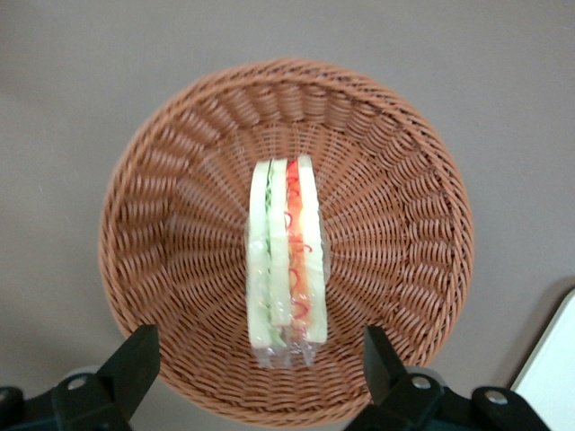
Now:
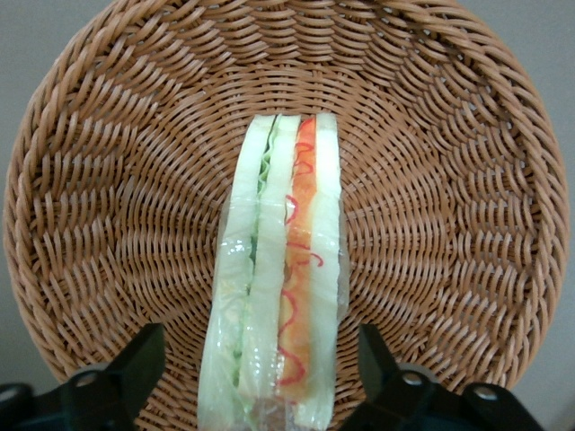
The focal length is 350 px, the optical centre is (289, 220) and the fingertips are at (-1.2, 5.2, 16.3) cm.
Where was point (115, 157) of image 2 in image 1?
[162, 201]
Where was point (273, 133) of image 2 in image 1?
[270, 173]
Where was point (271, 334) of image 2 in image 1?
[286, 292]
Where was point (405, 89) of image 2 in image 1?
[355, 132]
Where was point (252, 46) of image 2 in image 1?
[249, 116]
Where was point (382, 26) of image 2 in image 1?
[331, 98]
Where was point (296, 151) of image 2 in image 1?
[287, 183]
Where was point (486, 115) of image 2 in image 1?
[406, 145]
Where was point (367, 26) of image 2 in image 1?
[322, 98]
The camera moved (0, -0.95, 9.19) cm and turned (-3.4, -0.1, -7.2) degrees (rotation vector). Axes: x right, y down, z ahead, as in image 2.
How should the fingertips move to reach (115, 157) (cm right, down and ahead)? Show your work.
In image 1: (162, 201)
Lens distortion: small
Without the rotation = (162, 201) rotated by (3.4, 0.1, 7.2) degrees = (167, 164)
Shift in x = 167 - 115 = 52 px
Pixels from centre = 167 - 289 = -122 px
Depth = (focal length × move right - pixels from centre × move ahead) / shift = (350 × 0 - (-122) × 9.19) / 52 = (0 - (-1121.18)) / 52 = 1121.18 / 52 = 21.6 cm
Right of the camera = (x - centre x) × depth / focal length = (115 - 289) × 21.6 / 350 = -10.7 cm
Down from the camera = (y - centre y) × depth / focal length = (157 - 220) × 21.6 / 350 = -3.9 cm
From the fingertips = (right, down, depth) - fingertips = (-10.7, -3.9, 21.6) - (-1.2, 5.2, 16.3) = (-9.5, -9.1, 5.3) cm
Between the fingers? no
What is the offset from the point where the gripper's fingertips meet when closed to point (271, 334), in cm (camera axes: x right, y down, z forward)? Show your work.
In image 1: (286, 292)
Lens distortion: small
Without the rotation = (286, 292) rotated by (3.4, 0.1, 7.2) degrees = (279, 270)
Shift in y = 270 - 334 = -64 px
Pixels from centre = 270 - 220 = 50 px
Depth = (focal length × move down - pixels from centre × move ahead) / shift = (350 × (-0.95) - 50 × 9.19) / (-64) = (-332.5 - 459.5) / (-64) = -792 / (-64) = 12.4 cm
Right of the camera = (x - centre x) × depth / focal length = (271 - 289) × 12.4 / 350 = -0.6 cm
Down from the camera = (y - centre y) × depth / focal length = (334 - 220) × 12.4 / 350 = 4.0 cm
From the fingertips = (right, down, depth) - fingertips = (-0.6, 4.0, 12.4) - (-1.2, 5.2, 16.3) = (0.6, -1.2, -3.9) cm
Between the fingers? no
